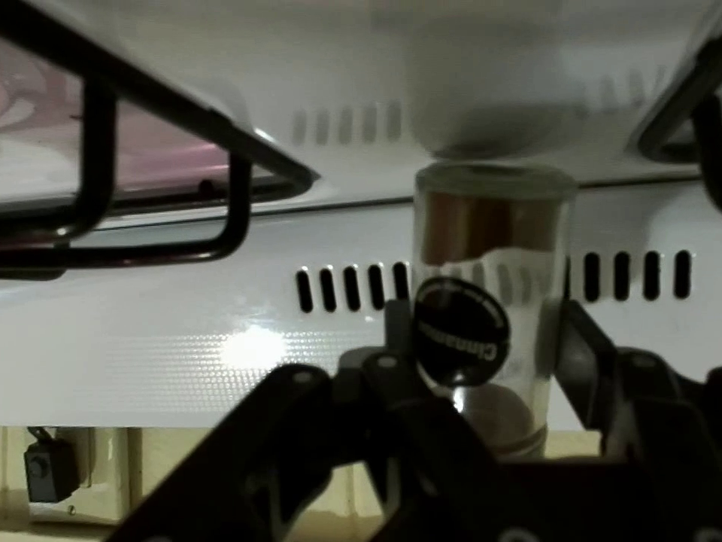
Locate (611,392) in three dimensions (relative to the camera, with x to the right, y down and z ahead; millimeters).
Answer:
(56, 27, 122)

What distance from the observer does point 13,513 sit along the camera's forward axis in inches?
14.86

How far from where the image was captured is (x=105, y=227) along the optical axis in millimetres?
246

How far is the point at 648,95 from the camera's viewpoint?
12.4cm

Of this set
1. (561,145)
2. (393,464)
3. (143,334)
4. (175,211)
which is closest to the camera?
(393,464)

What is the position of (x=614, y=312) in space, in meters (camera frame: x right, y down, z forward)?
(0.100, 0.016, 0.214)

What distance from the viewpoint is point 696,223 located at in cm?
19.9

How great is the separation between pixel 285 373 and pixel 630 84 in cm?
9.8

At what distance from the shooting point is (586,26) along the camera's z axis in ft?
0.31

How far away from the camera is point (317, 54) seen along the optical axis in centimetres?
10.5

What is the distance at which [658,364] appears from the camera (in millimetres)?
122

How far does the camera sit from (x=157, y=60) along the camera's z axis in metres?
0.11

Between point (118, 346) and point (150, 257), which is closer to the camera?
point (150, 257)

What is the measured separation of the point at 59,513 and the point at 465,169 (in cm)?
35.9

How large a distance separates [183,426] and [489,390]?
0.620 feet

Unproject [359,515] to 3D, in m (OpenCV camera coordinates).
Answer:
(-0.001, 0.138, 0.312)

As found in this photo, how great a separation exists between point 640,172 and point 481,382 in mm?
104

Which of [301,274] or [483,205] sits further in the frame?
[301,274]

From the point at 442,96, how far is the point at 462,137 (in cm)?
2.9

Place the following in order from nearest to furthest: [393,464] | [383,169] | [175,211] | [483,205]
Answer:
[393,464] < [483,205] < [383,169] < [175,211]

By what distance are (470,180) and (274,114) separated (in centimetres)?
5.1

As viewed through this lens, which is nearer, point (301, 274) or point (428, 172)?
point (428, 172)

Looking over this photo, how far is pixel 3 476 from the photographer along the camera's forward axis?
38.7cm
